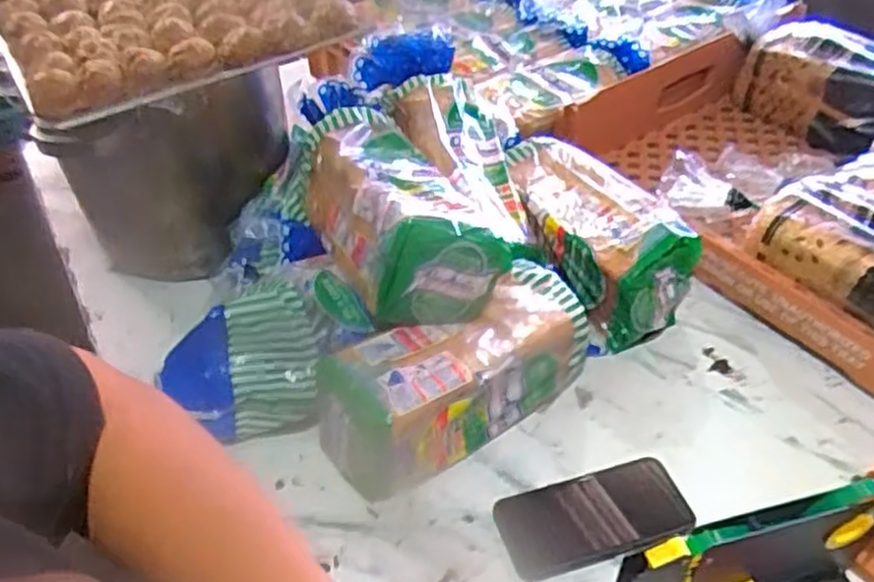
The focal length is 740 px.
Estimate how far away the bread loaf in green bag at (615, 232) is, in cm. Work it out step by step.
Endpoints: (539, 136), (647, 340)
Real size ≈ 26.6 cm
Apparent size = sqrt((647 - 539)^2 + (340 - 136)^2) = 231 px
Distance = focal length * real size / apparent size = 740 * 26.6 / 231 = 85.2 cm
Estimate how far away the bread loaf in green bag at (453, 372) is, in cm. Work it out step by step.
Endpoints: (321, 448), (586, 314)
Real size ≈ 29.1 cm
Apparent size = sqrt((586 - 321)^2 + (448 - 314)^2) = 297 px
Distance = focal length * real size / apparent size = 740 * 29.1 / 297 = 72.5 cm
